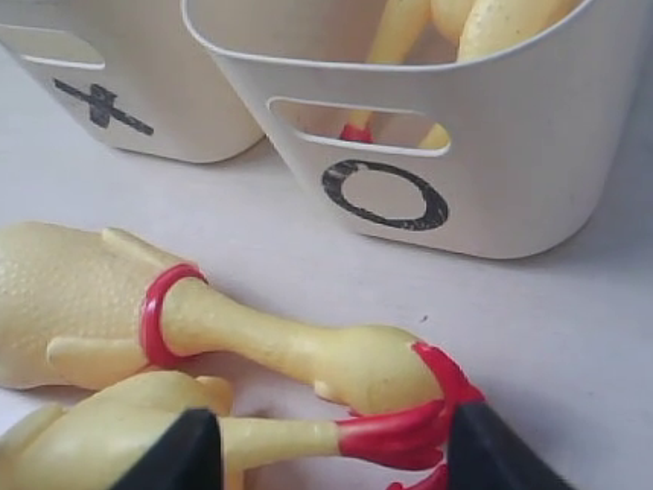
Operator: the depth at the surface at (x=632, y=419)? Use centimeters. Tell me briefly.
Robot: Around 30.8cm.
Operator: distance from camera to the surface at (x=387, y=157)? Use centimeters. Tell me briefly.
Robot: That's 31.3cm.
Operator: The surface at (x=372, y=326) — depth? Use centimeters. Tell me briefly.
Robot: The camera is 31.6cm from the surface at (x=372, y=326).
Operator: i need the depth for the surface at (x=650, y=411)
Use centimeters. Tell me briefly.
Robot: That's 30.7cm.
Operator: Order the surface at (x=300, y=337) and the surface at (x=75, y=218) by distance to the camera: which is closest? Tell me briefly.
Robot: The surface at (x=300, y=337) is nearer.
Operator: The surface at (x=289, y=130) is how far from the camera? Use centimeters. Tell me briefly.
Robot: 32.7cm, roughly.
